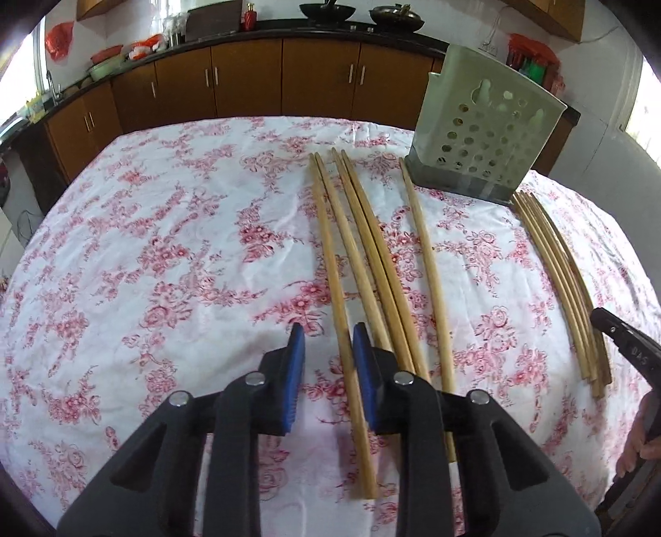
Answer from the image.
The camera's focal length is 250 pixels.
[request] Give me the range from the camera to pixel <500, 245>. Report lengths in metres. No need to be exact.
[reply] 0.18 metres
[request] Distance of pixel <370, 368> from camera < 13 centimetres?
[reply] yes
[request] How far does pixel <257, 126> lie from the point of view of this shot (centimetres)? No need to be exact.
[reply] 26 centimetres
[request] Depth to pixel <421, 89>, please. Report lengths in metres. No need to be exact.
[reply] 0.97 metres
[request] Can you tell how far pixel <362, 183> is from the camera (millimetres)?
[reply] 205 millimetres
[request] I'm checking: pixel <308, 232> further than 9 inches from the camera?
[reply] no
